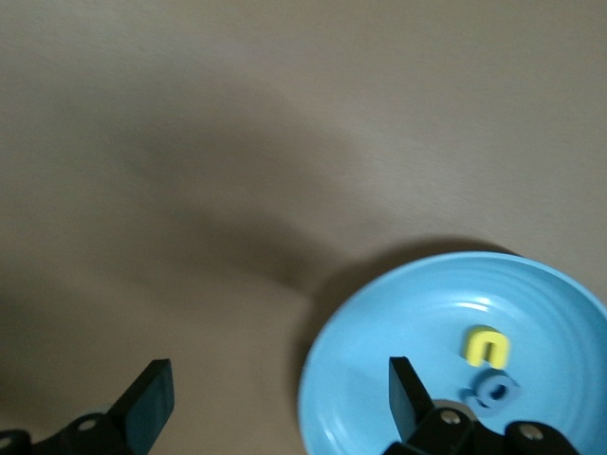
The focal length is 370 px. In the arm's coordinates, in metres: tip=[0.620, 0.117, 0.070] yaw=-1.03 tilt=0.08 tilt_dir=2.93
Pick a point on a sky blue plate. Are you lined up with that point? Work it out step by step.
Sky blue plate: at (415, 313)
Spot straight below the gripper: (294, 302)
Offset right in the image ≈ 0.075 m
Offset up in the image ≈ -0.004 m
Image right, in the arm's axes = (cos(yaw), sin(yaw)) = (cos(-1.03), sin(-1.03)) = (0.515, -0.857)
Image up, in the arm's axes = (-sin(yaw), cos(yaw)) = (0.857, 0.515)
Move = offset right × image right + offset up × image up = 0.075 × (0.515, -0.857) + (-0.004) × (0.857, 0.515) = (0.035, -0.066) m
Target = tip + move = (0.620, 0.117) + (0.035, -0.066) = (0.655, 0.051) m
Length of the move = √(0.035² + (-0.066)²) = 0.075 m
Lined up (within 0.02 m)? 0.075 ≥ 0.02, so no
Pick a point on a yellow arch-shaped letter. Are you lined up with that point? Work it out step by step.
Yellow arch-shaped letter: at (487, 345)
Spot straight below the gripper: (294, 302)
Offset right in the image ≈ 0.121 m
Offset up in the image ≈ -0.027 m
Image right, in the arm's axes = (cos(yaw), sin(yaw)) = (cos(-1.03), sin(-1.03)) = (0.515, -0.857)
Image up, in the arm's axes = (-sin(yaw), cos(yaw)) = (0.857, 0.515)
Move = offset right × image right + offset up × image up = 0.121 × (0.515, -0.857) + (-0.027) × (0.857, 0.515) = (0.039, -0.118) m
Target = tip + move = (0.620, 0.117) + (0.039, -0.118) = (0.659, -0.001) m
Length of the move = √(0.039² + (-0.118)²) = 0.124 m
Lined up (within 0.02 m)? 0.124 ≥ 0.02, so no
